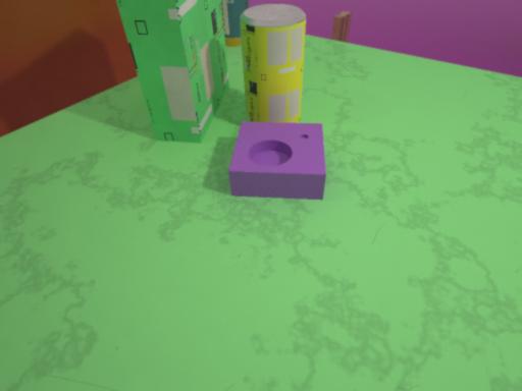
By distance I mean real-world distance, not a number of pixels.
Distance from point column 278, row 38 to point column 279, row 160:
11.6 cm
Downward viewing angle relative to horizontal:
43 deg
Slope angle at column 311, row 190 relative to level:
90 deg
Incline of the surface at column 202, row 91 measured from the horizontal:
90 deg
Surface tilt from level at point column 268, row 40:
90 deg
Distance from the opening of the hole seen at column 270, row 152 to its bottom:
1.3 cm
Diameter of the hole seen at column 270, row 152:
4.2 cm
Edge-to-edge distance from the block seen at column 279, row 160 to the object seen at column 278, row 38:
2.3 cm
